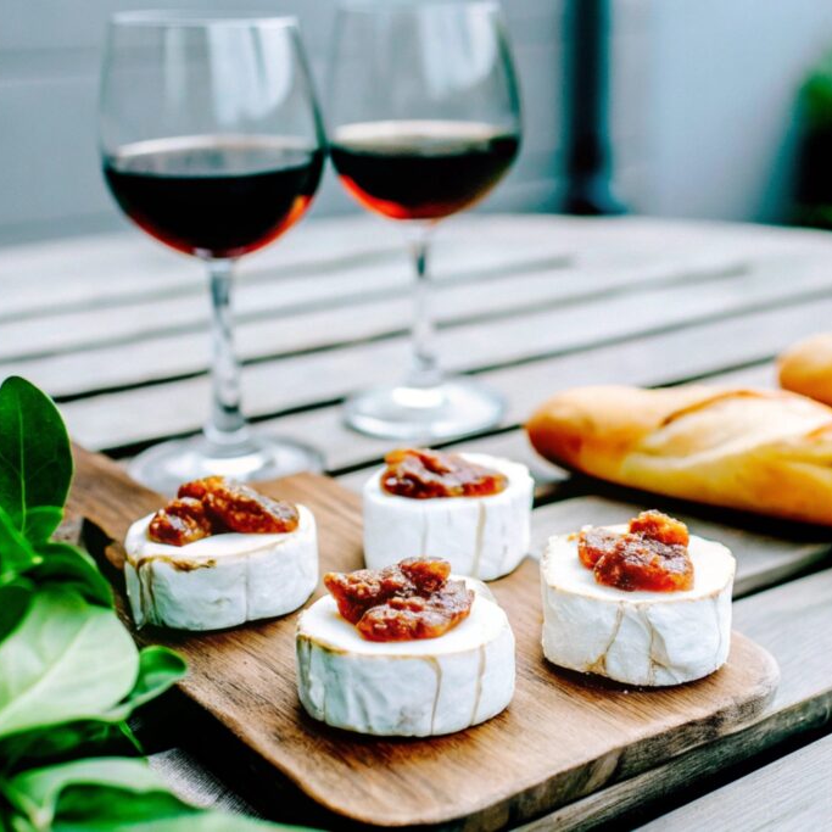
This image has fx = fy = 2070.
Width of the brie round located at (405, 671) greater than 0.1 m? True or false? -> false
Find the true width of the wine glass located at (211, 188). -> 0.087 m
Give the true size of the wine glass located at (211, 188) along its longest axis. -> 0.196 m
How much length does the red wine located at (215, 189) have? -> 0.088 m
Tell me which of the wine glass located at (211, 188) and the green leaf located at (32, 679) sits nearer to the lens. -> the green leaf
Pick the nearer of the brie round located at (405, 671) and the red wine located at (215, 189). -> the brie round
